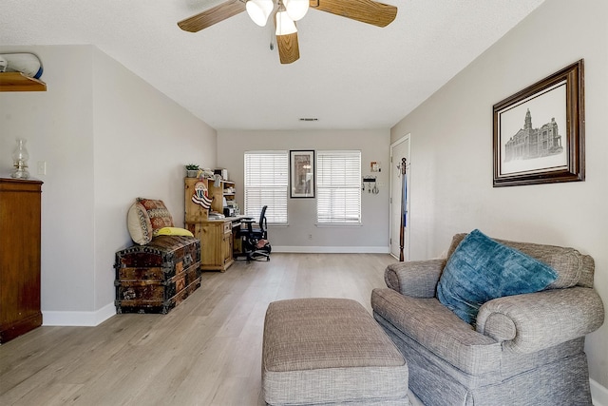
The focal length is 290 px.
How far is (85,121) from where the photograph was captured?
2645 millimetres

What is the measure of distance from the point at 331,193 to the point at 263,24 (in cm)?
456

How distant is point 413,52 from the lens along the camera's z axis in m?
2.78

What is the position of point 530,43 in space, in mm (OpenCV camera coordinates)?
(1702, -1199, 2156)

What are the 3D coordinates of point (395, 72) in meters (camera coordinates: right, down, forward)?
(1.03, -1.47, 3.24)

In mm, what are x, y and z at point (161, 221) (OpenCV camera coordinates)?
(-1736, 221, 3510)

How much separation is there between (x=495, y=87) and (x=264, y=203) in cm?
457

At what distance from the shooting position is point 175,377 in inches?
72.5

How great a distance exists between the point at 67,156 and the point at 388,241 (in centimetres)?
532

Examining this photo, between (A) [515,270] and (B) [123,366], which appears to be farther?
(B) [123,366]

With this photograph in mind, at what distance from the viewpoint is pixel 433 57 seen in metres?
2.87

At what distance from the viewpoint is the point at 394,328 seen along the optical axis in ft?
6.00

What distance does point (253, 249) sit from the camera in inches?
212

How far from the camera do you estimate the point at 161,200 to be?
382 cm

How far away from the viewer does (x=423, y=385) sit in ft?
5.14

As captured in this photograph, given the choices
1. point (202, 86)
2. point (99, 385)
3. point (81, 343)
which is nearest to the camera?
point (99, 385)

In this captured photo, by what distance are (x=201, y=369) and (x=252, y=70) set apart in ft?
9.52

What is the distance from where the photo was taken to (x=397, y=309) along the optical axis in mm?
1771

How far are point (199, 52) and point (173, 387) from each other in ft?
9.20

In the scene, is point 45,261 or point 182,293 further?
point 182,293

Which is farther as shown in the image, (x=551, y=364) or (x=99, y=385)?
(x=99, y=385)

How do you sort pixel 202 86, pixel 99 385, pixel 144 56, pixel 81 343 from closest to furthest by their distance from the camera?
pixel 99 385 → pixel 81 343 → pixel 144 56 → pixel 202 86

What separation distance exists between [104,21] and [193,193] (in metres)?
2.61
